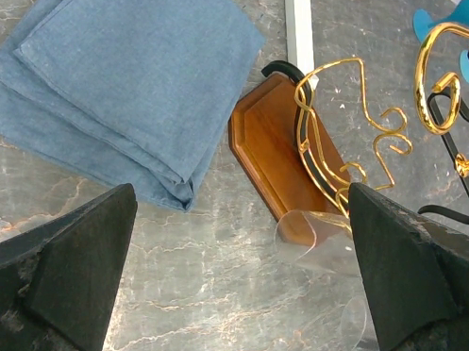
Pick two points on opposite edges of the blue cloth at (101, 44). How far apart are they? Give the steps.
True size: about 20.3 cm
Edge pixels: (30, 10), (231, 108)
Size in the image = sqrt((231 - 30)^2 + (108 - 10)^2) = 224 px
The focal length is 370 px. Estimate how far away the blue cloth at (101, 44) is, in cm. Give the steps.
Depth = focal length * true size / size in the image = 370 * 20.3 / 224 = 33.5 cm
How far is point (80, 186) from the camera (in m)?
0.324
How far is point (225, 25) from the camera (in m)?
0.411
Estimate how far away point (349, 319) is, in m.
0.505
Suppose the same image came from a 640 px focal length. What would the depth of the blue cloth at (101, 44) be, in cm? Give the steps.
Depth = focal length * true size / size in the image = 640 * 20.3 / 224 = 58.0 cm
